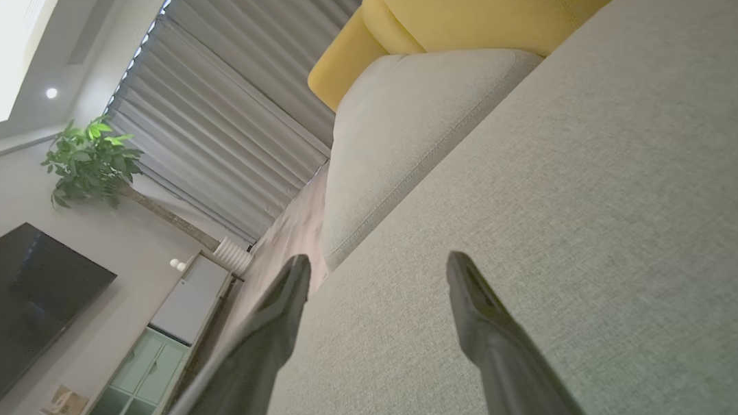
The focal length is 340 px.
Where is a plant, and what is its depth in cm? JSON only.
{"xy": [93, 162], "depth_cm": 274.1}
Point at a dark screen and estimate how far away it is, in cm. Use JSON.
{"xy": [4, 312], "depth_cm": 187.9}
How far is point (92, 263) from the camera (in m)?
2.484
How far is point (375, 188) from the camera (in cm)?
65.1
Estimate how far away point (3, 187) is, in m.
2.459
